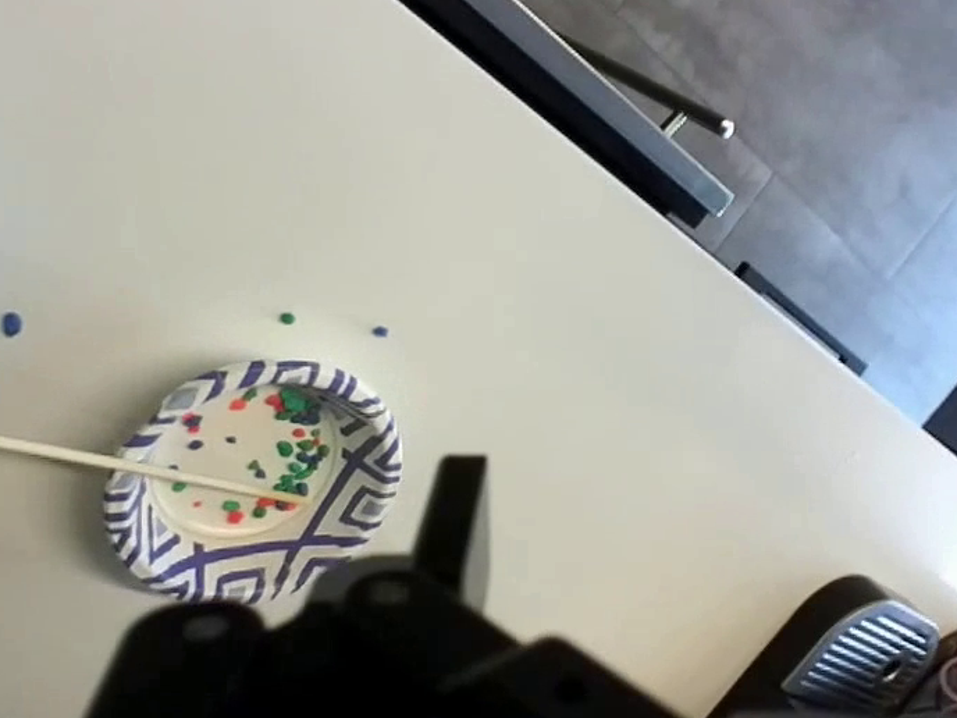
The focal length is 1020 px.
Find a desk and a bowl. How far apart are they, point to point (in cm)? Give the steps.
Desk: at (575, 354), depth ≈ 61.9 cm
Bowl: at (352, 491), depth ≈ 56.6 cm
Offset across the image ≈ 14.7 cm
Depth offset = 61.9 - 56.6 = 5.3 cm
Straight-line distance = sqrt(offset across the image^2 + depth offset^2) = sqrt(14.7^2 + 5.3^2) = 15.6 cm
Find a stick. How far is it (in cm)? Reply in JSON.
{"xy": [47, 451], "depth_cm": 47.8}
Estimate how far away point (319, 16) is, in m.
0.444
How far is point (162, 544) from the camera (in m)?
0.516
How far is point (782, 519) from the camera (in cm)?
81.4
